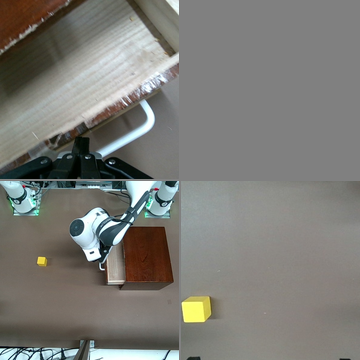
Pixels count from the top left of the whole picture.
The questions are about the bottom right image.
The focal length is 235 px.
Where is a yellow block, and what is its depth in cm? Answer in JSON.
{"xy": [196, 309], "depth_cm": 52.8}
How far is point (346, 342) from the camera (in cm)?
59.5
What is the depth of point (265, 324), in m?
0.59
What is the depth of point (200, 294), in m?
0.57
